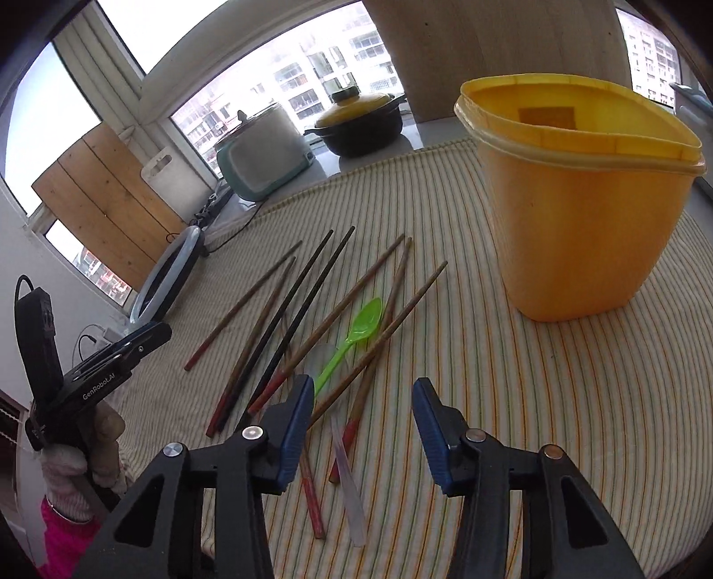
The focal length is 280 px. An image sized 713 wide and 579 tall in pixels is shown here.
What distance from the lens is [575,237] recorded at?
91 mm

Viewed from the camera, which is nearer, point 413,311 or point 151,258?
point 413,311

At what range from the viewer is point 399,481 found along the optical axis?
0.149 m

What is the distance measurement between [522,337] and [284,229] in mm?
329

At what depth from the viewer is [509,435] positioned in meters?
0.137

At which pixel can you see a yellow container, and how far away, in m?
(574, 213), 0.081 m

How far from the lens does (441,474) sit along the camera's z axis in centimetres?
6.9

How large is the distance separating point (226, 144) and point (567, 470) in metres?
0.566

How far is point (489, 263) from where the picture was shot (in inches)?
8.26

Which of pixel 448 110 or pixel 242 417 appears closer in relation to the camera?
pixel 242 417

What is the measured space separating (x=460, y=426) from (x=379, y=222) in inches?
9.96

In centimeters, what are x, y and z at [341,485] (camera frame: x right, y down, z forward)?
(-1.2, 12.0, 16.0)

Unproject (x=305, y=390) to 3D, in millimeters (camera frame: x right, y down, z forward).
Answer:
(-20, 31, 100)

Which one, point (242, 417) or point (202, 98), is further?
point (202, 98)

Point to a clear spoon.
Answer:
[347,481]

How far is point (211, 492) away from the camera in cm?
18.6

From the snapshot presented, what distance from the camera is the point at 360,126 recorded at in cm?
37.1

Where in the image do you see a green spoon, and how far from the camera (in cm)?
(363,320), 22.5 cm

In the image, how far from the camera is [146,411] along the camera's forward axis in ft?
0.934

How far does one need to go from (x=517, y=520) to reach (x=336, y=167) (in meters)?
0.520
